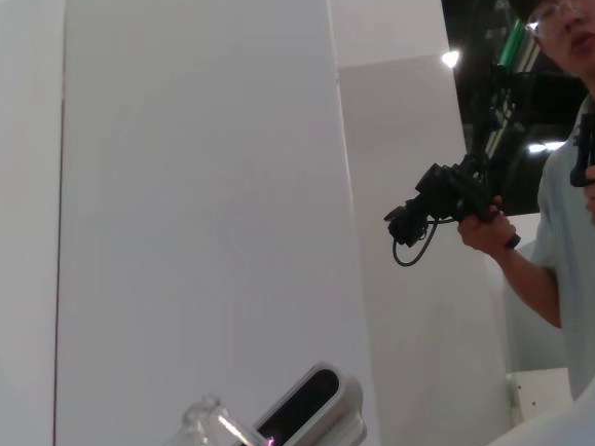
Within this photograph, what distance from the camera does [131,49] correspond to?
2.985 feet

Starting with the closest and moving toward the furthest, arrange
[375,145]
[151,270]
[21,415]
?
[21,415]
[151,270]
[375,145]

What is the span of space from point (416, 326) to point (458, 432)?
31.2 cm

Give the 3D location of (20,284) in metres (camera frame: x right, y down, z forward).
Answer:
(-0.324, 0.072, 0.741)

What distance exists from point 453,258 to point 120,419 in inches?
52.55

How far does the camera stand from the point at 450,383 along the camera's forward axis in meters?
1.809

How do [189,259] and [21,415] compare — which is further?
[189,259]

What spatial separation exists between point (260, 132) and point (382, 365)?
3.718ft

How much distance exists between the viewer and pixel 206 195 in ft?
2.799

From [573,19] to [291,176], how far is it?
47.5 centimetres

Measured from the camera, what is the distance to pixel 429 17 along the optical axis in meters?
2.163

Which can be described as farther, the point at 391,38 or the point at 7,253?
the point at 391,38

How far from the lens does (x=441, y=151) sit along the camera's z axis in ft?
6.582

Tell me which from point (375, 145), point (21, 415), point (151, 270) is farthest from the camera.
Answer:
point (375, 145)

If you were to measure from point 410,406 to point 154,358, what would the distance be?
1169 millimetres

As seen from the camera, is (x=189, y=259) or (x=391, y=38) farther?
(x=391, y=38)

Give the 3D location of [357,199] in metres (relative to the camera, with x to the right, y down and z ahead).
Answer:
(0.189, -0.074, 1.982)

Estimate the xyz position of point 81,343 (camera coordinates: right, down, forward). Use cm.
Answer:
(-27.4, 15.4, 80.3)

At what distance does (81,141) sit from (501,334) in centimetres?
138.5

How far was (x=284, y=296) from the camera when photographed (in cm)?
81.0

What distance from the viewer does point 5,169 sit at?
745 millimetres

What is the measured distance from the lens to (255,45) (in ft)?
2.962

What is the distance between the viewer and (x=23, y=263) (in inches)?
29.73
